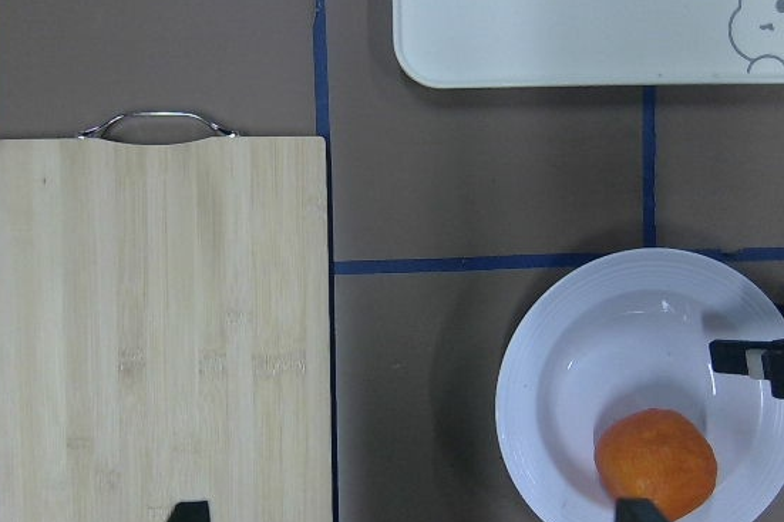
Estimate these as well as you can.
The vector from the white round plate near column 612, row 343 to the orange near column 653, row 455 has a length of 8.8 cm.
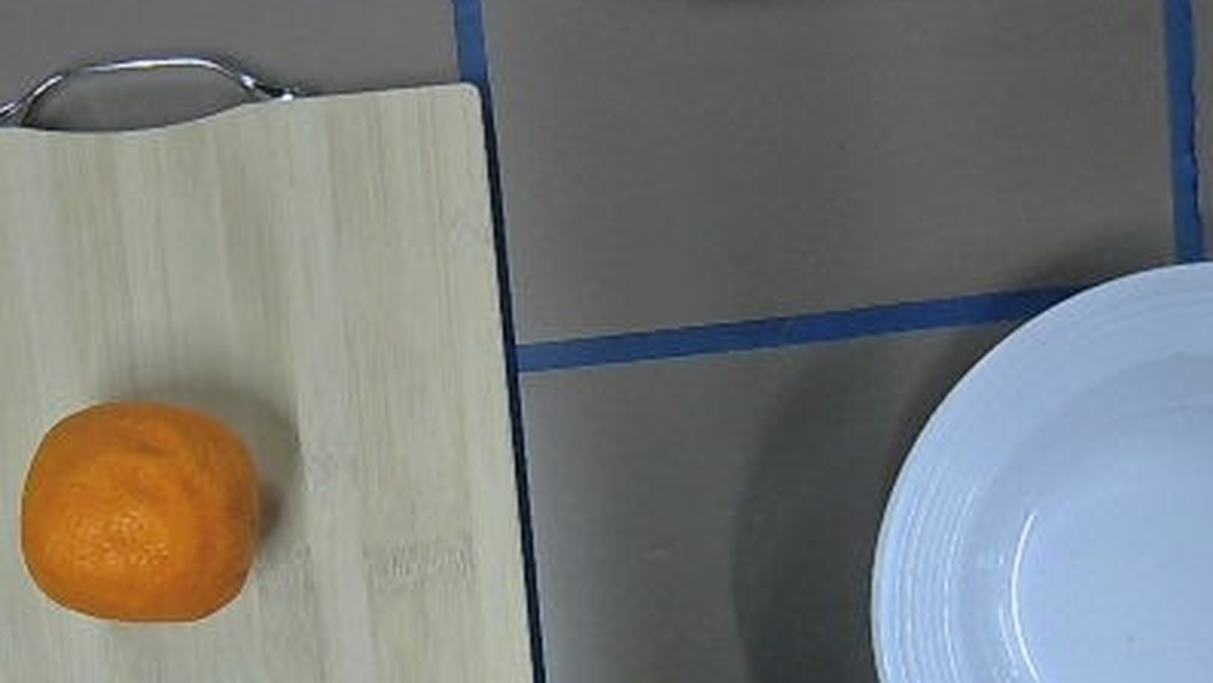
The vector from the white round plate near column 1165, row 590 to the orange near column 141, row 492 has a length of 35.1 cm.
